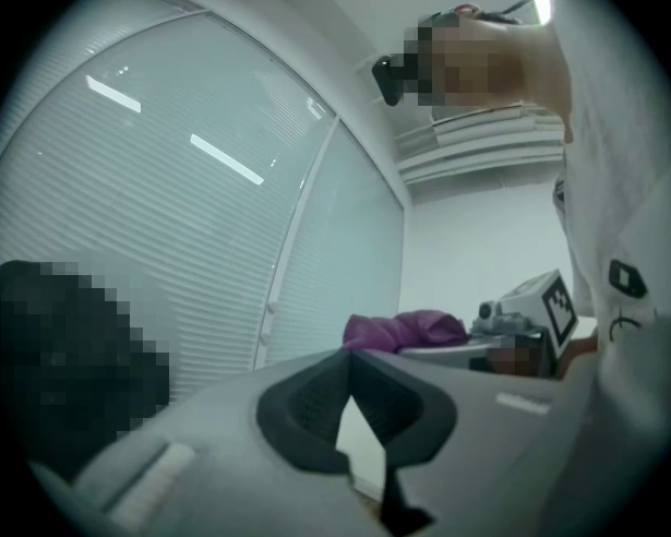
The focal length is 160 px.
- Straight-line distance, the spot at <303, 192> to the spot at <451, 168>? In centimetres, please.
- Estimated: 157.6 cm.
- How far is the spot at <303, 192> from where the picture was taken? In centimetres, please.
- 67.5 cm or so.
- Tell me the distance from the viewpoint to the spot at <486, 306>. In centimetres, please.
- It's about 14.7 cm away.
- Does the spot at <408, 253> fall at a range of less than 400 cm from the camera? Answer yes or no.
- yes
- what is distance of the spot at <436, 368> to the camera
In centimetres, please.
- Roughly 6.4 cm from the viewpoint.
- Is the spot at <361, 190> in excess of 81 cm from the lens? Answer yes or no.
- yes
